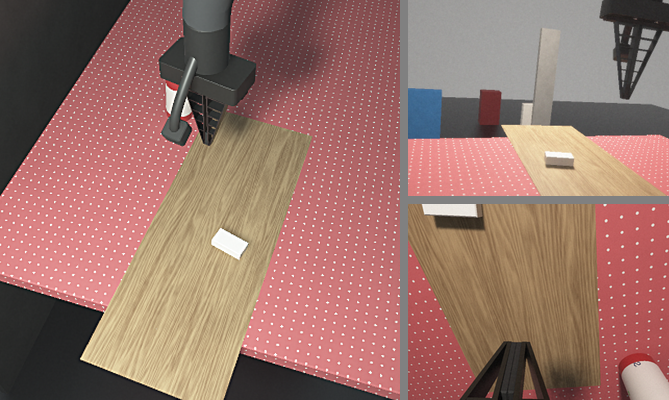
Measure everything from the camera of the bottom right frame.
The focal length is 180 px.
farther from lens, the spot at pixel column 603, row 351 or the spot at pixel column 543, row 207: The spot at pixel column 603, row 351.
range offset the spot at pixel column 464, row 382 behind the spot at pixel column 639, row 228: 13.0cm.
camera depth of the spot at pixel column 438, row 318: 25.3cm.
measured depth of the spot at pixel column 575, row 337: 25.2cm.
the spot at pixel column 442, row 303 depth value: 24.0cm.
